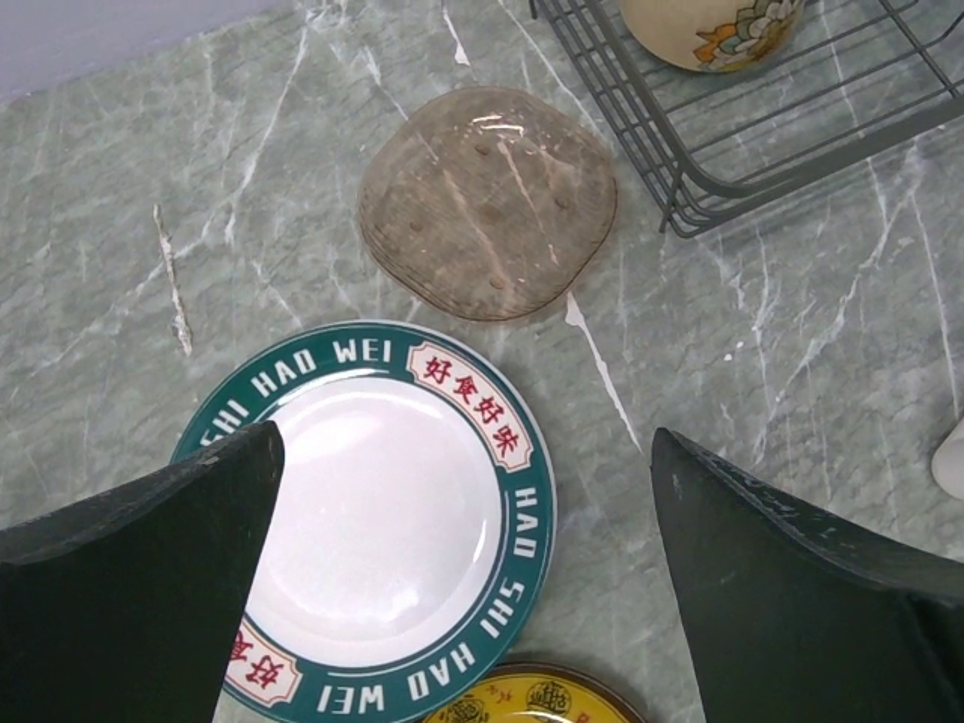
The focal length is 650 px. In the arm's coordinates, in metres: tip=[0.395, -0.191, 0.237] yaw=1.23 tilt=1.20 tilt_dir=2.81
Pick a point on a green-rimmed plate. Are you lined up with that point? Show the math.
Green-rimmed plate: pixel (410, 538)
Where the gripper would land if lowered vertically: (491, 515)
Offset right in the image ~ -0.042 m
Offset up in the image ~ -0.012 m
Image right, in the arm's axes = (cos(yaw), sin(yaw)) = (cos(1.23), sin(1.23)) = (0.334, 0.942)
Image up, in the arm's axes = (-sin(yaw), cos(yaw)) = (-0.942, 0.334)
Move = offset right * image right + offset up * image up = -0.042 * (0.334, 0.942) + (-0.012) * (-0.942, 0.334) = (-0.003, -0.044) m
New position = tip + move = (0.395, -0.191) + (-0.003, -0.044) = (0.392, -0.235) m
Distance to move = sqrt((-0.003)**2 + (-0.044)**2) = 0.044 m
Lined up (within 0.02 m)? 0.044 >= 0.02, so no
